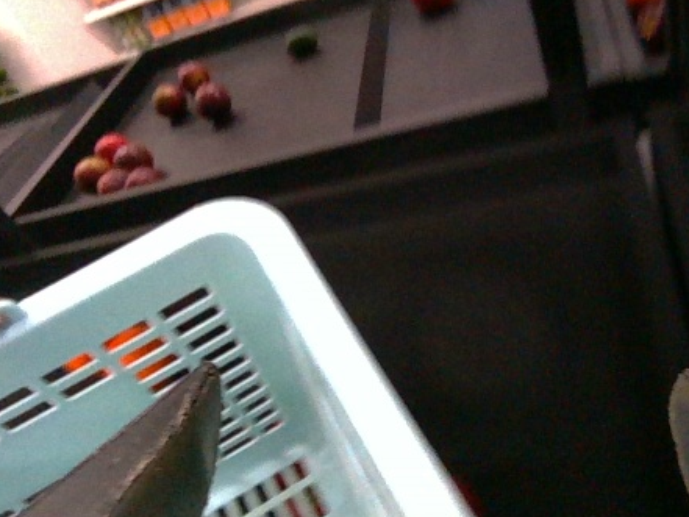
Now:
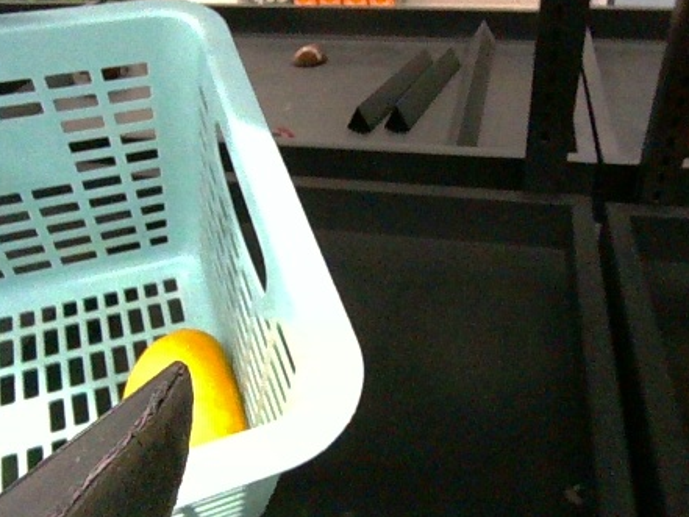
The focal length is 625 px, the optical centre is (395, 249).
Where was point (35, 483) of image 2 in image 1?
on the gripper
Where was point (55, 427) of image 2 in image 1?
out of view
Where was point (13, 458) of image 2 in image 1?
out of view
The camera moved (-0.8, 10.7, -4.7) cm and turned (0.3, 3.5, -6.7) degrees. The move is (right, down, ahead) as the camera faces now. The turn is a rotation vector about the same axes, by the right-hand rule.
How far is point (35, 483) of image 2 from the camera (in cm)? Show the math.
Match in image 1: it moves with the camera, so can't triangulate
Estimated depth ≈ 7.1 cm
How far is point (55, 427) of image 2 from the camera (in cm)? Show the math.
Match in image 1: out of view, so can't triangulate
Estimated depth ≈ 38.4 cm
